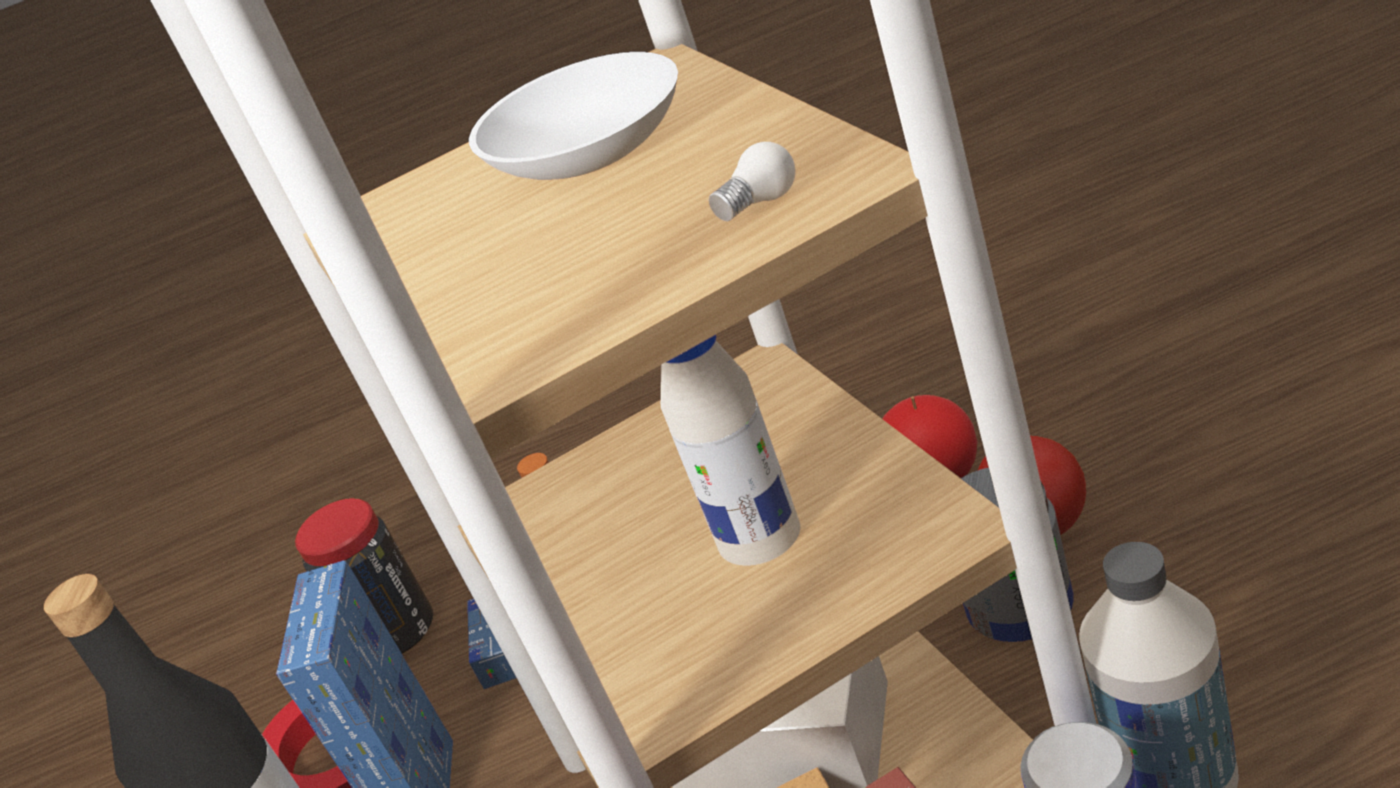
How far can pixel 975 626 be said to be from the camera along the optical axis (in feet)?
3.18

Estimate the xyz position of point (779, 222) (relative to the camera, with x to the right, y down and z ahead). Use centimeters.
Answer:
(3.3, -7.1, 61.1)

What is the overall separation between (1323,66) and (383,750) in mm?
1095

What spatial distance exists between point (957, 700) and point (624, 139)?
0.43 metres

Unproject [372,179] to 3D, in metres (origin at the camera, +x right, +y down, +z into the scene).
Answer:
(-0.434, -0.284, 1.954)

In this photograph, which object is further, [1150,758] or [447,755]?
[447,755]

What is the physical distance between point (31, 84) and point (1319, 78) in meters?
2.44

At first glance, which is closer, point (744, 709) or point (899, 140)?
point (744, 709)

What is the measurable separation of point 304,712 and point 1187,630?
0.52 metres

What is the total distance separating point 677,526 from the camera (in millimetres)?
804

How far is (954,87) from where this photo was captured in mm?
1643

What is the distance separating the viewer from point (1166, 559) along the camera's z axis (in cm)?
98.0

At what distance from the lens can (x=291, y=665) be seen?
880mm

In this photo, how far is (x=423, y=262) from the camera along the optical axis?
68.5 centimetres

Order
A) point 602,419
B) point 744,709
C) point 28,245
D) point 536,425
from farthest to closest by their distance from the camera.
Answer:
point 28,245 > point 602,419 > point 744,709 > point 536,425

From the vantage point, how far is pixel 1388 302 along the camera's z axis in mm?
1121

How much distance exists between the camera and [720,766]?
0.87 metres
